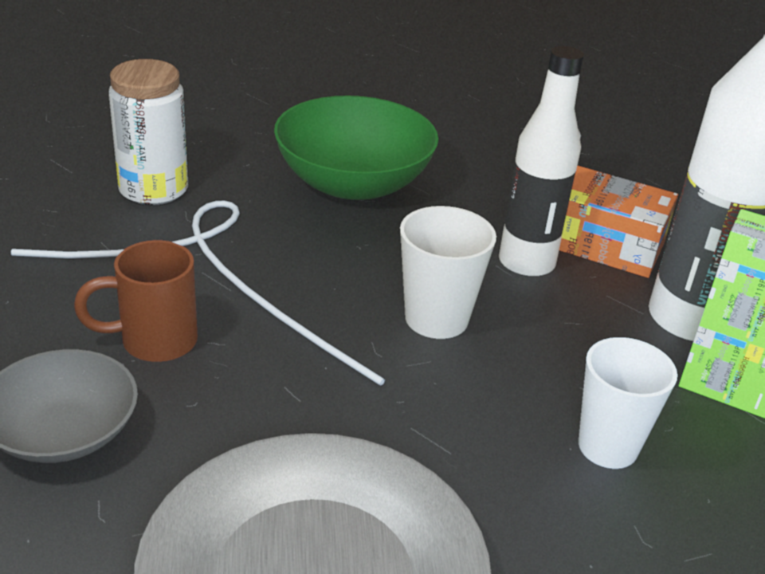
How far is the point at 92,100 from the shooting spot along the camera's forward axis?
4.135ft

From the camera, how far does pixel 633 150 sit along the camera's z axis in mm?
1256

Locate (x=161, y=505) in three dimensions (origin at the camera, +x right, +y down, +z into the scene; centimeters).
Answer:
(-16.0, 15.8, 71.1)

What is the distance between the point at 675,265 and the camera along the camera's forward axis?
0.92m

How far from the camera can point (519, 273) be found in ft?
3.34

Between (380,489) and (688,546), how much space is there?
0.775ft

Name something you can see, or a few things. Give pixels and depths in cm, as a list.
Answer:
- cup (617, 410): 75.8 cm
- mug (149, 307): 83.2 cm

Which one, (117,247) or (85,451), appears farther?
(117,247)

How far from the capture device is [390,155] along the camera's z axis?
3.845ft

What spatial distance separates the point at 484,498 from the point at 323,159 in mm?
530

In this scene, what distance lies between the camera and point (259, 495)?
74.3 cm

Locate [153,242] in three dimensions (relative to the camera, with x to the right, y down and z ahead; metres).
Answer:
(-0.202, -0.039, 0.868)

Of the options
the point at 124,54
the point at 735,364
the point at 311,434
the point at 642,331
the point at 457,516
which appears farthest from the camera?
the point at 124,54

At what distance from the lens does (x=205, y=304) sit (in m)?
0.94

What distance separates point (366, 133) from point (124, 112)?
11.99 inches

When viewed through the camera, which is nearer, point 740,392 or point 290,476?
point 290,476

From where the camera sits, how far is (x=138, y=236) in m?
1.02

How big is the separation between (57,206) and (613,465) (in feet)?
2.10
